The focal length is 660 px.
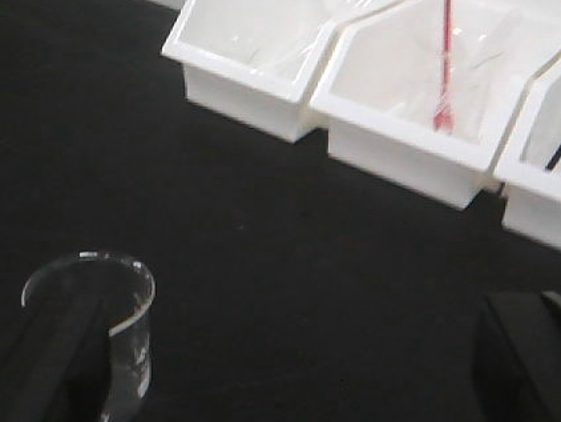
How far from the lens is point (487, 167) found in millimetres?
478

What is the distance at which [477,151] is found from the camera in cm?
48.3

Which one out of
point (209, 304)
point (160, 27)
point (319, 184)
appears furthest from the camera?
point (160, 27)

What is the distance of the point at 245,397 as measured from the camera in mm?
365

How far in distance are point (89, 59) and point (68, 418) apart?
0.67 meters

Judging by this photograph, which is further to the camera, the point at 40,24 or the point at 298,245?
the point at 40,24

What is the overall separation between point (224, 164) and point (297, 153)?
69 mm

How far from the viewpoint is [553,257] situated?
49.1 cm

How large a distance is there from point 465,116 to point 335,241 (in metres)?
0.23

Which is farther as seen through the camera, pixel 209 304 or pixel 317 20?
pixel 317 20

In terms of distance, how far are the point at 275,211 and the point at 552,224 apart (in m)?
0.21

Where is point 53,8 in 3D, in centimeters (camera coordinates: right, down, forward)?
(-28.5, -25.4, 82.2)

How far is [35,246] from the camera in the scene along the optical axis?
1.473 feet

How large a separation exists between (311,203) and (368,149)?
0.07 m

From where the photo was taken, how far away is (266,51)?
71.5 centimetres

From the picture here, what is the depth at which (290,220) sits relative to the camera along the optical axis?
0.50m

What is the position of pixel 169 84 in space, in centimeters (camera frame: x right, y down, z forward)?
(-11.4, -13.0, 67.3)

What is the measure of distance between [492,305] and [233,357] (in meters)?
0.30

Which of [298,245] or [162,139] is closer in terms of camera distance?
[298,245]

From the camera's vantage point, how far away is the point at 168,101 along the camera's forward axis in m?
0.64

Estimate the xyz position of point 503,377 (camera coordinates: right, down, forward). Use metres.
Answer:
(0.032, 0.024, 0.096)

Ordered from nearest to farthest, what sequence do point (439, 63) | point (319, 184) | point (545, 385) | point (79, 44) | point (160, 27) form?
1. point (545, 385)
2. point (319, 184)
3. point (439, 63)
4. point (79, 44)
5. point (160, 27)

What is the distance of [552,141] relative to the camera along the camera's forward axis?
534 millimetres
